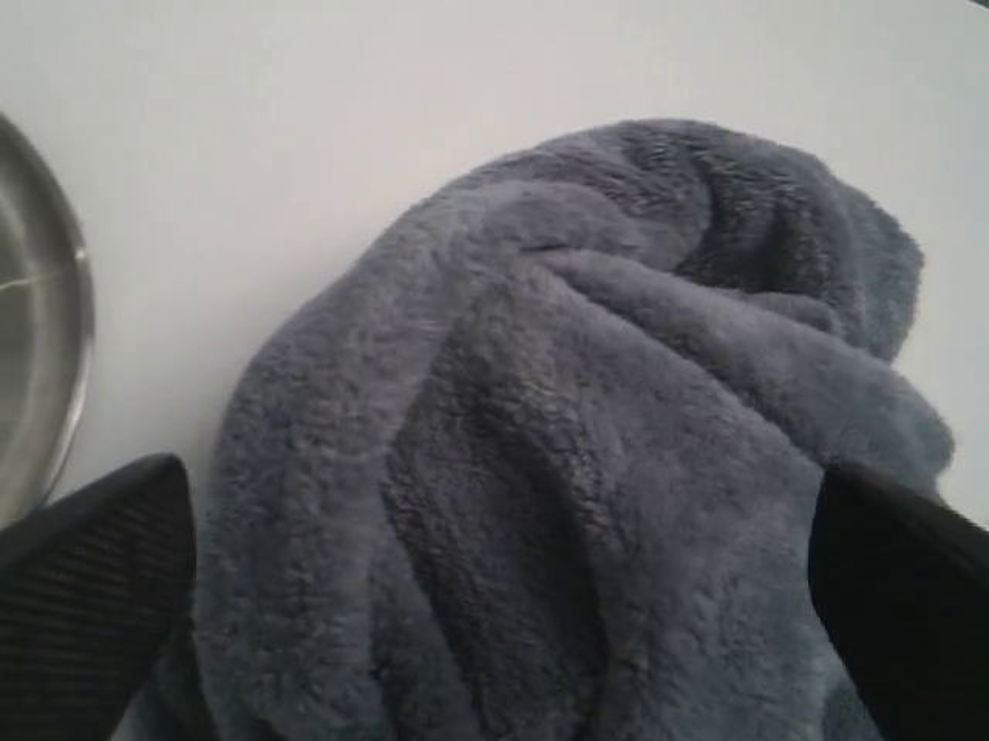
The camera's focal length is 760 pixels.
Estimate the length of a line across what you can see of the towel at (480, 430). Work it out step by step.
True span: about 18.3 cm
Edges: (223, 430), (948, 430)
Span in the image = 948 - 223 = 725 px
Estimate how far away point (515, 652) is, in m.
0.165
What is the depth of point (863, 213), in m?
0.249
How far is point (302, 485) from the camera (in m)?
0.149
